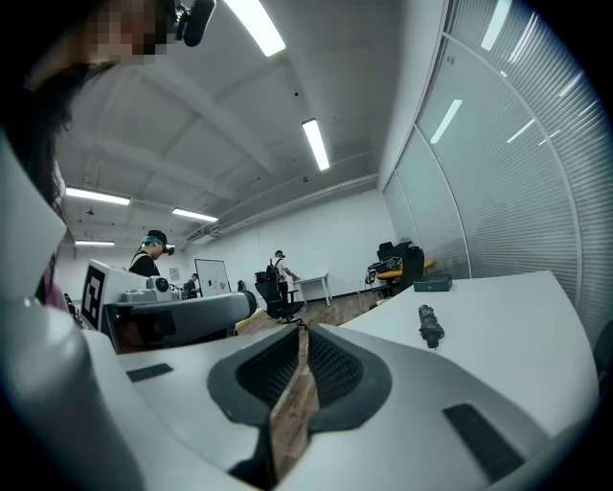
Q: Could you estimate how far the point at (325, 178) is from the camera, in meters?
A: 3.73 m.
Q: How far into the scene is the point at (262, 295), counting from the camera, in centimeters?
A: 217 cm.
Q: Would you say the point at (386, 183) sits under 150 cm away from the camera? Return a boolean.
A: False
